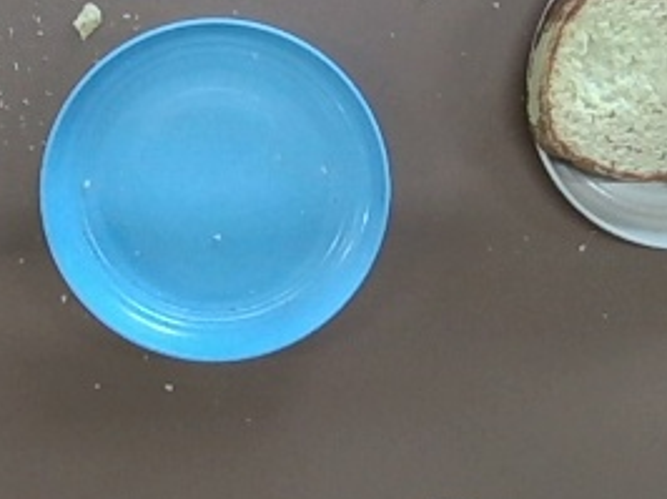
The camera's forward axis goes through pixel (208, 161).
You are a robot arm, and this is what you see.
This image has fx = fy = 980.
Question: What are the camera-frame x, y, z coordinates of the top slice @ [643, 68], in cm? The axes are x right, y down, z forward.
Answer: (23.9, -5.1, 53.3)

